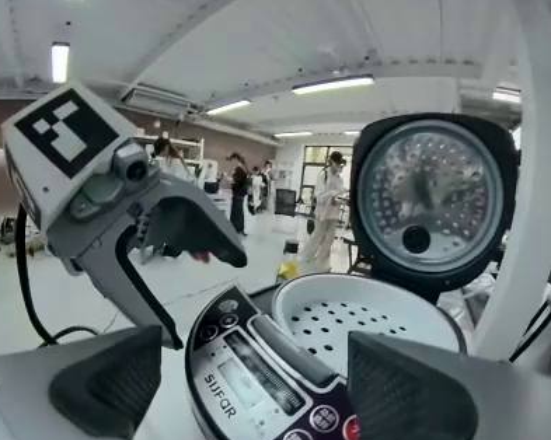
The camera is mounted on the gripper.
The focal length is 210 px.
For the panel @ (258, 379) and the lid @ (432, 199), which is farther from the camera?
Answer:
The lid.
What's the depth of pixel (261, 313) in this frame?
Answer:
17.5cm.
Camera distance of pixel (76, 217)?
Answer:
10.1cm.
